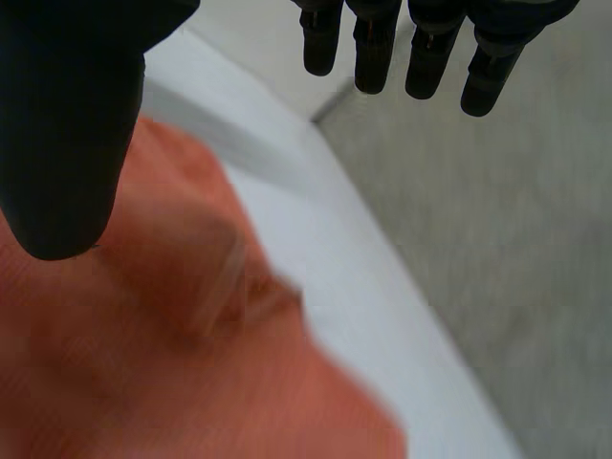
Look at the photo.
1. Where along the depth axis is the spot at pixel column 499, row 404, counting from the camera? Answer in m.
0.560
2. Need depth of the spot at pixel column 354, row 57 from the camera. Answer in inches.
31.8
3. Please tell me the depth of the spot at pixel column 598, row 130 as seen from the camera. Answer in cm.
55.6
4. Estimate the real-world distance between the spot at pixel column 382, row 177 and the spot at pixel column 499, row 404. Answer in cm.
44.1
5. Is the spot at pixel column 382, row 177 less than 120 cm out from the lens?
yes
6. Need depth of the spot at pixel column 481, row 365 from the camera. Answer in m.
0.585
